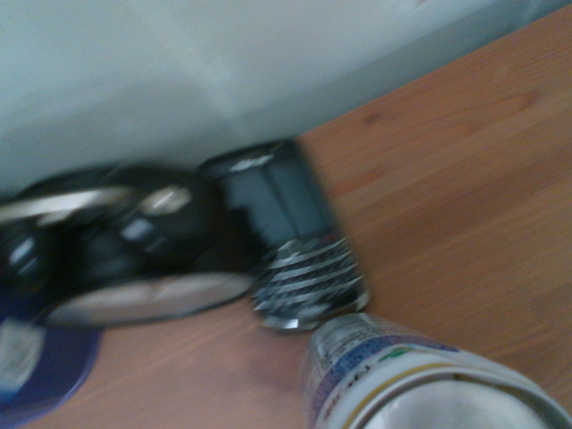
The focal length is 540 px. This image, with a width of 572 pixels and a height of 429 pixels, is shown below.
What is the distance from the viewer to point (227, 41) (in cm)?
31.0

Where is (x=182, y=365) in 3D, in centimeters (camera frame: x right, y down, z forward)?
(-6.3, 9.4, 32.8)

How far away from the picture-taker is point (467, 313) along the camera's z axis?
1.016 feet

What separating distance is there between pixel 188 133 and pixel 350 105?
129mm

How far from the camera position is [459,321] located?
309mm

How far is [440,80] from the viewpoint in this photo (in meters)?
0.345

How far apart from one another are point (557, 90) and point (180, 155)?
0.855 feet

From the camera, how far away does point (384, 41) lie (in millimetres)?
364

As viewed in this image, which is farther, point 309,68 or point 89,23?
point 309,68

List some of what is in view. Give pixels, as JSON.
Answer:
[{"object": "small black phone", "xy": [308, 281]}]

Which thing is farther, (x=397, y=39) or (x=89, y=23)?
(x=397, y=39)

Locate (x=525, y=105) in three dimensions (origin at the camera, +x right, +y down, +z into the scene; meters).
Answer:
(0.146, -0.064, 0.336)

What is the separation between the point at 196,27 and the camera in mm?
290

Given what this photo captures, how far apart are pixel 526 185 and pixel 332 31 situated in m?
0.149

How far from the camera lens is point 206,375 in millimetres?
325

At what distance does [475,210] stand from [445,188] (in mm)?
22

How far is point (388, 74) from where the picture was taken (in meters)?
0.402
